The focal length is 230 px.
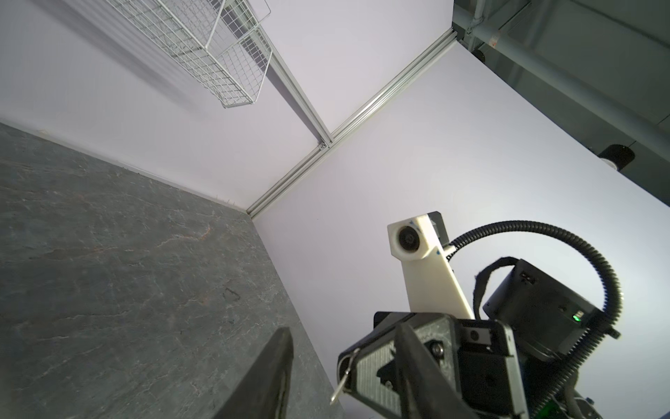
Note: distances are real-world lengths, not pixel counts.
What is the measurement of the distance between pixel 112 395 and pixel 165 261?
0.688ft

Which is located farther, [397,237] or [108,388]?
[108,388]

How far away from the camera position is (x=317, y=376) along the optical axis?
595 millimetres

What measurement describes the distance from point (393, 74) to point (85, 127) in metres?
0.817

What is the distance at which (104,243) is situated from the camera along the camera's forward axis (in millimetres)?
363

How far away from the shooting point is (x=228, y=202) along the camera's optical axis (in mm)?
809

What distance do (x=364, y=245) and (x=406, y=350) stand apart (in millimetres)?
677

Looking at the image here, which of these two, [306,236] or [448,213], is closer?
[448,213]

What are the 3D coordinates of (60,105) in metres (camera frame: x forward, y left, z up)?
(0.398, 0.473, 0.160)

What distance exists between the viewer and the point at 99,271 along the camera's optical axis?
33.4 centimetres

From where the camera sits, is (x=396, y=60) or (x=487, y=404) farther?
(x=396, y=60)

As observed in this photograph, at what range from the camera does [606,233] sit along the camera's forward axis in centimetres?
57.9

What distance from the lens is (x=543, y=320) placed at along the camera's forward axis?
0.581ft

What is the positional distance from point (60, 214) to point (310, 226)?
570 mm

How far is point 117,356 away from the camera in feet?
0.958

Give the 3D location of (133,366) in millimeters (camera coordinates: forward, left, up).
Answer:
(299, 262, -190)

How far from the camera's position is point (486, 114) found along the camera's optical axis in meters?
0.739

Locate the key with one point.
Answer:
[336, 395]
